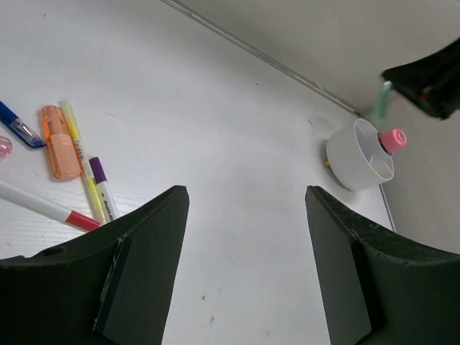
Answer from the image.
| jaw tips to the yellow pencil forward along the gripper's axis | 0.114 meters |
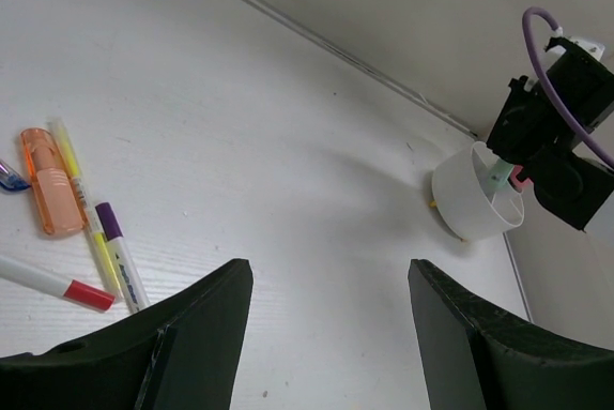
| jaw tips to the yellow pen located at (96, 233) forward along the gripper's axis | 0.110 meters |
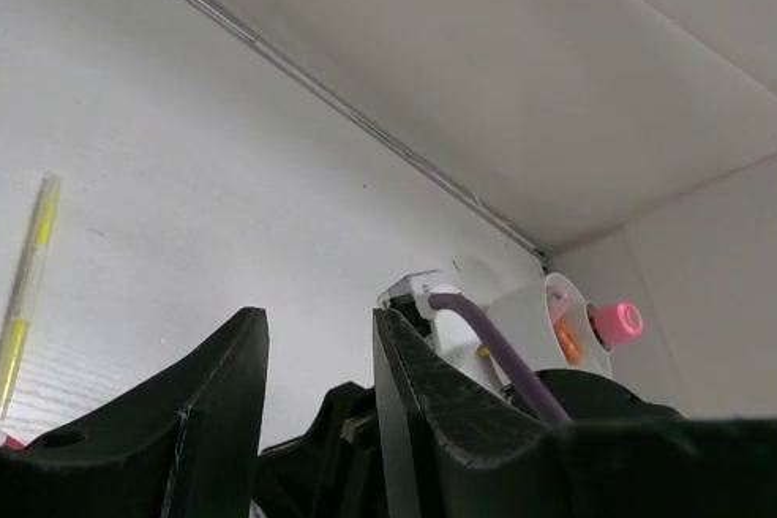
| jaw tips to the yellow pen forward along the gripper's axis | 0.133 meters |
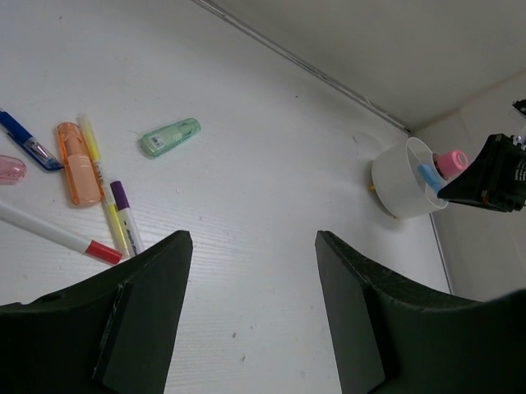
| jaw tips to the thin yellow pen located at (108, 200) forward along the gripper's axis | 0.115 meters |
